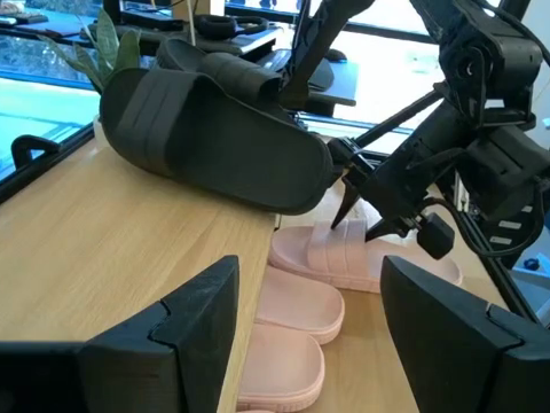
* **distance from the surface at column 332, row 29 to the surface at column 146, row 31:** 728 mm
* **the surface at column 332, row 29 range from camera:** 562 mm
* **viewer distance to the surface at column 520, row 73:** 341 mm
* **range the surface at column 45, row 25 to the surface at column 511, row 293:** 2395 mm
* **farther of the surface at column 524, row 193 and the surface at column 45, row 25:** the surface at column 45, row 25
